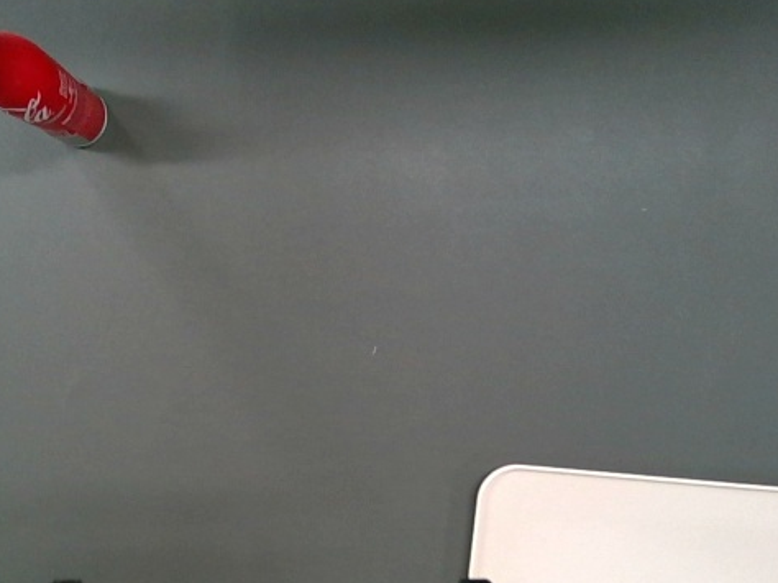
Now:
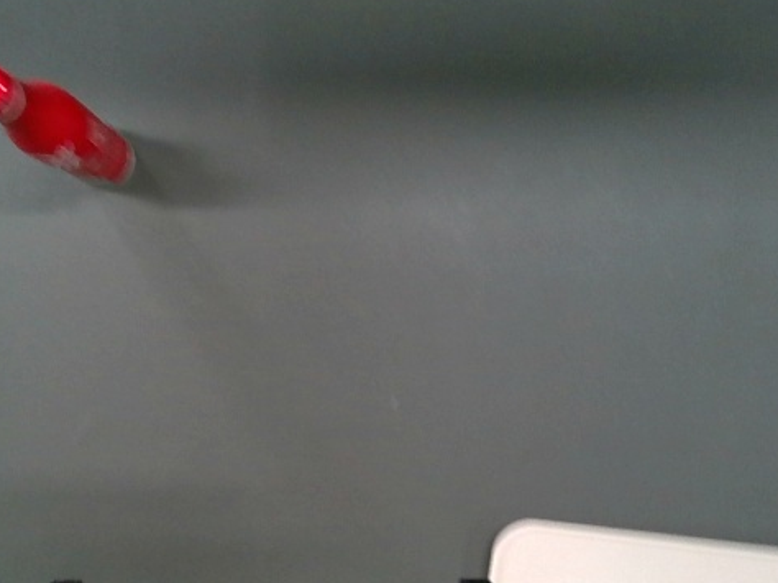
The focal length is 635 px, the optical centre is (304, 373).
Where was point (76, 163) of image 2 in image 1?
[47, 116]
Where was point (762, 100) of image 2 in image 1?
[738, 34]
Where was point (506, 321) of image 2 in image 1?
[484, 267]
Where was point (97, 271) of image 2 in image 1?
[77, 231]
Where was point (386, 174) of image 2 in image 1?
[360, 123]
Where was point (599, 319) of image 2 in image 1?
[578, 262]
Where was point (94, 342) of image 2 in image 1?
[76, 301]
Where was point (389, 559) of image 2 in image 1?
[375, 509]
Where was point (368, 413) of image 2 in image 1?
[349, 363]
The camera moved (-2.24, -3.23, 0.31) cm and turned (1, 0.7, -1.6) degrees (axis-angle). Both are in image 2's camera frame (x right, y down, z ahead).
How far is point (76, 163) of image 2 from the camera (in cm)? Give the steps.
In image 1: (47, 116)
Lens distortion: small
With the camera's turn undone = (47, 116) rotated by (-1, -0.7, 1.6) degrees = (47, 120)
Parallax in y = 120 − 163 = -43 px
Pixels from centre = 120 − 373 = -253 px
Depth = (focal length × move down − pixels from centre × move ahead) ÷ parallax = (635 × (-3.23) − (-253) × 0.31) ÷ (-43) = (-2051.05 − (-78.43)) ÷ (-43) = -1972.62 ÷ (-43) = 45.9 cm
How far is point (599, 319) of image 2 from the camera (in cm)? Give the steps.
In image 1: (578, 262)
Lens distortion: small
With the camera's turn undone = (578, 262) rotated by (-1, -0.7, 1.6) degrees = (571, 281)
Parallax in y = 281 − 319 = -38 px
Pixels from centre = 281 − 373 = -92 px
Depth = (focal length × move down − pixels from centre × move ahead) ÷ parallax = (635 × (-3.23) − (-92) × 0.31) ÷ (-38) = (-2051.05 − (-28.52)) ÷ (-38) = -2022.53 ÷ (-38) = 53.2 cm
